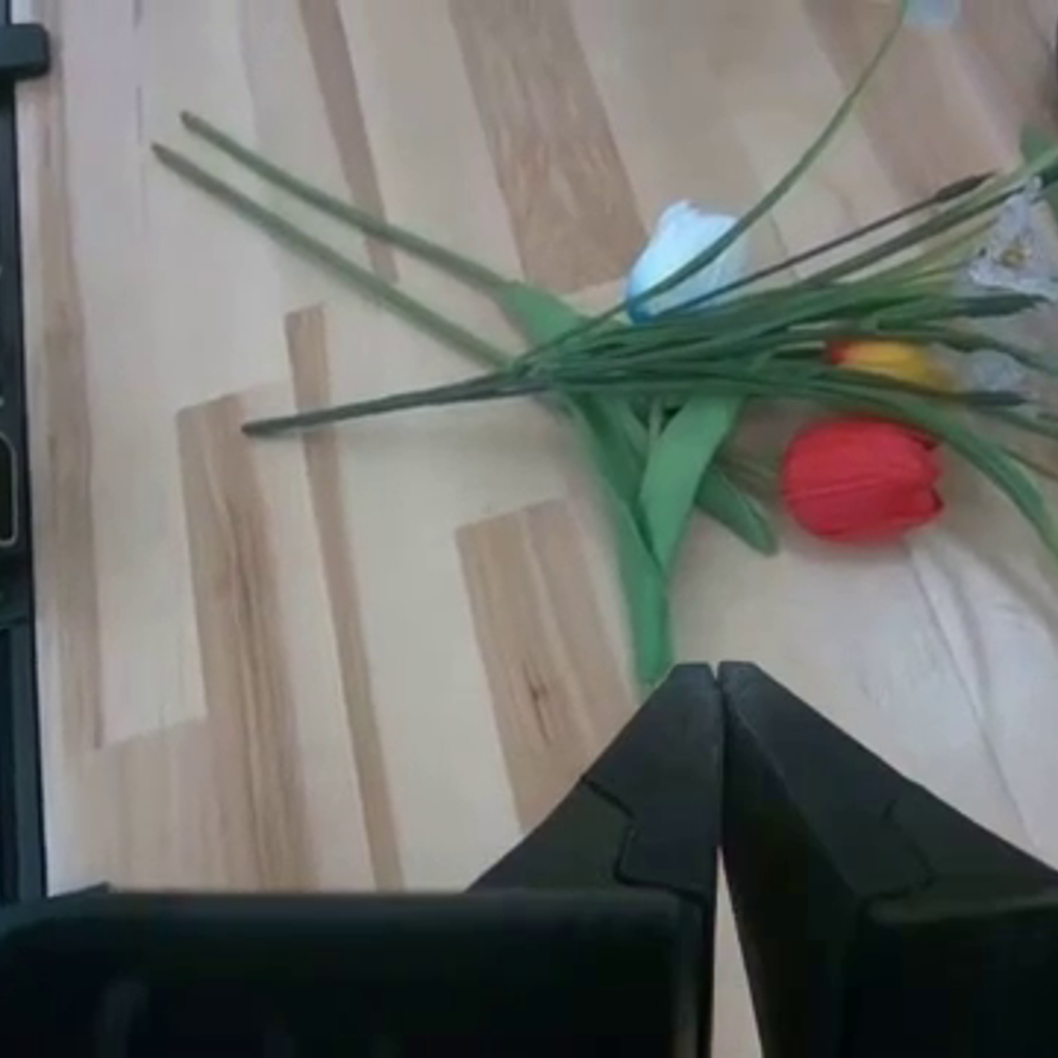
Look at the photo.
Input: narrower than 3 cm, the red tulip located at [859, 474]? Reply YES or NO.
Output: NO.
